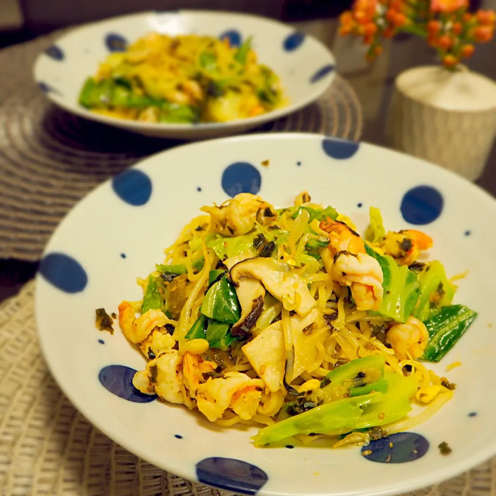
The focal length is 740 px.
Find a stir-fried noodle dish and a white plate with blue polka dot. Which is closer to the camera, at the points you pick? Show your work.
Stir-fried noodle dish: pixel (297, 323), depth ≈ 34.2 cm
White plate with blue polka dot: pixel (123, 31), depth ≈ 67.8 cm
Comparison: 34.2 < 67.8
Answer: stir-fried noodle dish
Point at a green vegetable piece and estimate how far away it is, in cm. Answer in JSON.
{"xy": [318, 419], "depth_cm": 32.2}
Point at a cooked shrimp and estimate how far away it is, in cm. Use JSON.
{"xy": [354, 265], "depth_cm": 33.7}
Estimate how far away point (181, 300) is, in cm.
37.2
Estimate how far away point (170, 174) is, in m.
0.427
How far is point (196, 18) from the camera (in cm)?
70.7
